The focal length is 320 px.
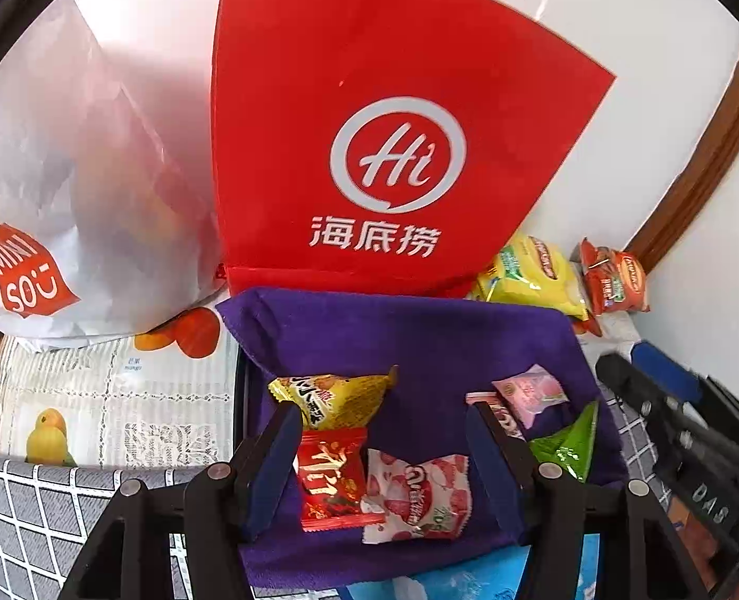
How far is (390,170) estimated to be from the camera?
0.632 ft

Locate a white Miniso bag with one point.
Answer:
(48, 222)

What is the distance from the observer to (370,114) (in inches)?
6.27

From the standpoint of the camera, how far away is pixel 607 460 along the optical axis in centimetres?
22.0

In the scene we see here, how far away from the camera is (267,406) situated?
0.21 metres

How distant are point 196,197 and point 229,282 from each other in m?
0.08

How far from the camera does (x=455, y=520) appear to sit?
0.17 m

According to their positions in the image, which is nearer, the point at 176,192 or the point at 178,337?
the point at 176,192

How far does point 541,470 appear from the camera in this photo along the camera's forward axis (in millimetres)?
66

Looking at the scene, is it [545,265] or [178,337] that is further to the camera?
[545,265]

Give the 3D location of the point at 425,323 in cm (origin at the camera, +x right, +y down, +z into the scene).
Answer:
(5.0, 2.1, 28.6)

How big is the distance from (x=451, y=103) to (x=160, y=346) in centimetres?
27.7

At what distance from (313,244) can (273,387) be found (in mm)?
107

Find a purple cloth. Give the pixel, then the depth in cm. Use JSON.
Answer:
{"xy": [416, 327], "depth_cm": 28.6}

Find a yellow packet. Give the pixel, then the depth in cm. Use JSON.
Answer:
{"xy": [337, 396], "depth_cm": 19.1}

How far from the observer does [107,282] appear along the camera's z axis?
0.16 m

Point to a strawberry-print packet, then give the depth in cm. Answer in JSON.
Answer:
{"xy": [422, 496], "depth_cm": 18.3}

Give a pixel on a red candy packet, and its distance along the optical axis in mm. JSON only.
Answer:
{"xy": [332, 477], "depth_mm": 168}

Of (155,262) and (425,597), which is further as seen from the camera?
(155,262)

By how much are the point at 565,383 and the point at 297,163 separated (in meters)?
0.32

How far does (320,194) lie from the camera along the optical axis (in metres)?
0.20

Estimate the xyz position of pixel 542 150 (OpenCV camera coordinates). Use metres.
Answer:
(0.114, -0.104, 0.179)

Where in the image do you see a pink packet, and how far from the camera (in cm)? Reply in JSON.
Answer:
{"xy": [529, 393], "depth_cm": 25.8}
